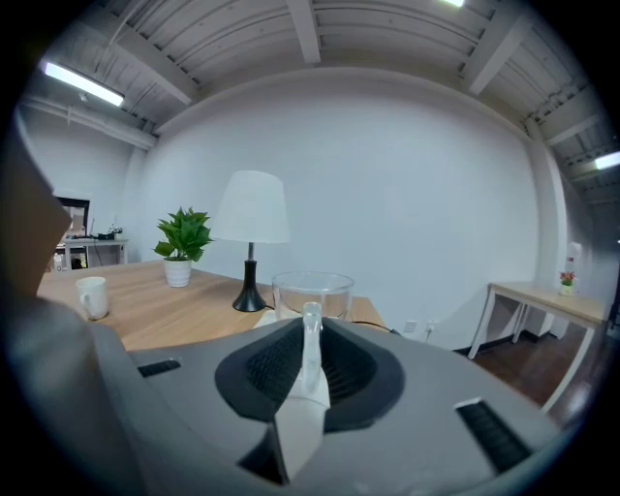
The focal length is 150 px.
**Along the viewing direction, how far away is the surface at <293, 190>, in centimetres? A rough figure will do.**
Approx. 104 cm

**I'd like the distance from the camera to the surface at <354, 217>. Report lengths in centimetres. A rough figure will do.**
Approx. 96 cm

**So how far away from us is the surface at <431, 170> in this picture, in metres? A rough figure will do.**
Approx. 0.83 m

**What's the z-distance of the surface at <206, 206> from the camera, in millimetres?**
Approx. 1207 mm

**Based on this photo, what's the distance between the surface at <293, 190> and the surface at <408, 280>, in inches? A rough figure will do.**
Approx. 42 in

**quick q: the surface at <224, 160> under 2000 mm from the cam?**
Yes

